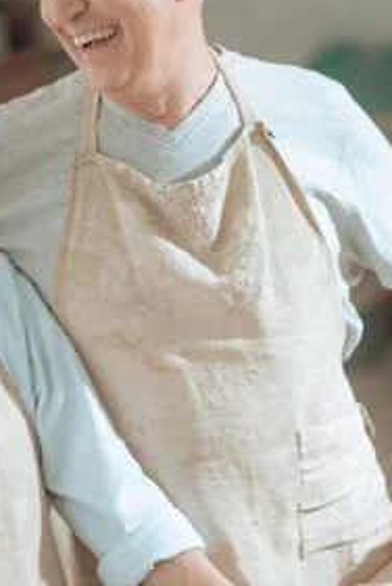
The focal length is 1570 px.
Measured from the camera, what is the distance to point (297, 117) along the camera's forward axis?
242 cm

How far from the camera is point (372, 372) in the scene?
7115 mm

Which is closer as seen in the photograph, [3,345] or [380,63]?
[3,345]

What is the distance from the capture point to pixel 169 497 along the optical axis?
2.28m

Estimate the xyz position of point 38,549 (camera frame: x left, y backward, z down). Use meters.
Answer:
(0.21, -2.12, 0.35)

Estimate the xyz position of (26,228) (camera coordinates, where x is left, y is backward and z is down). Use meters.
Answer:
(0.25, -2.34, -0.10)

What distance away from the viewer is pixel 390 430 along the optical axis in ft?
20.3

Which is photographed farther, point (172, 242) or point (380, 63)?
point (380, 63)

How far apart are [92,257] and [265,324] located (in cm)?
27

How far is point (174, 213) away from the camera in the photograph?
2.29 meters

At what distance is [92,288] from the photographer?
2264mm

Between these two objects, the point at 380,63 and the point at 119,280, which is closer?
the point at 119,280

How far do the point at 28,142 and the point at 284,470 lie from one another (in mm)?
625

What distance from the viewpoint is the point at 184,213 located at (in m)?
2.29

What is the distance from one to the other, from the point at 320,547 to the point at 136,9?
2.75ft

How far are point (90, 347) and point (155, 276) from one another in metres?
0.14

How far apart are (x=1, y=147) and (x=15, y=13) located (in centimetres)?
597

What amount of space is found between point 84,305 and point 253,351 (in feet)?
0.84

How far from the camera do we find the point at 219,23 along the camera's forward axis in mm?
8172

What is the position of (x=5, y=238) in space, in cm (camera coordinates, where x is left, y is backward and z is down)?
(29, -235, -8)

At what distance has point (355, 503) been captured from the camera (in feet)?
7.85
